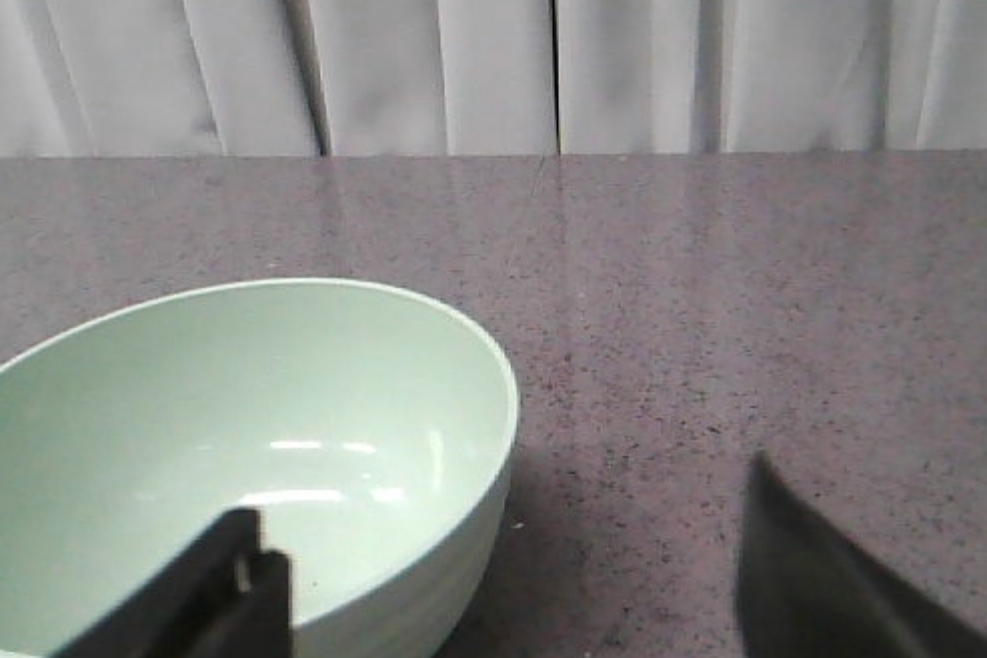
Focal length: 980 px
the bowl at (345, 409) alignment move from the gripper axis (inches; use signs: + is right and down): (-2.5, 4.5)
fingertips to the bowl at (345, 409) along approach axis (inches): 10.6
